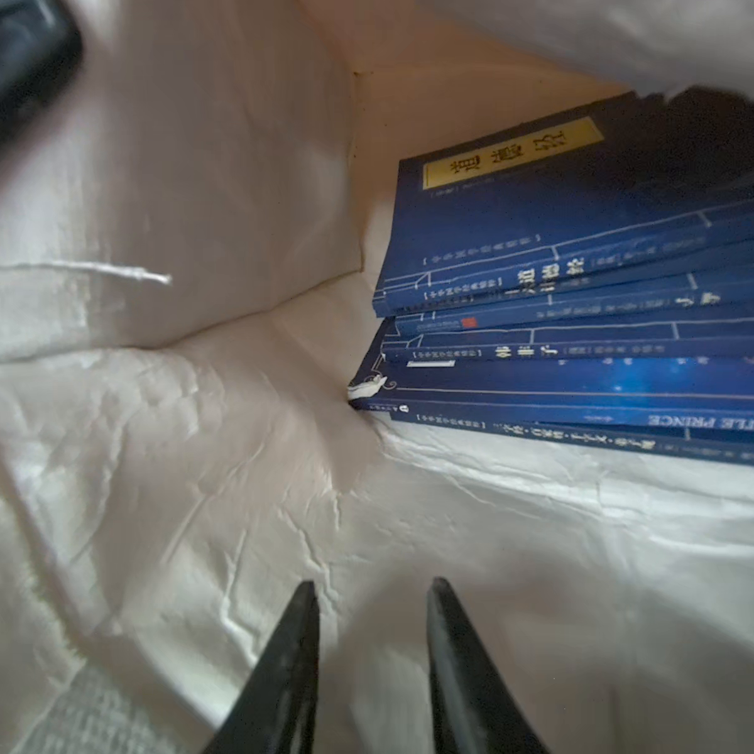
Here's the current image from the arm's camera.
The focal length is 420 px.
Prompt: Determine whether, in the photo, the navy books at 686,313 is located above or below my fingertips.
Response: Above.

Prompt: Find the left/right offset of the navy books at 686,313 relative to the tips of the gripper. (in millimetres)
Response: Right: 104 millimetres.

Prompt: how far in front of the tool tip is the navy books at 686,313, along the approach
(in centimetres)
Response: ~7.1 centimetres.

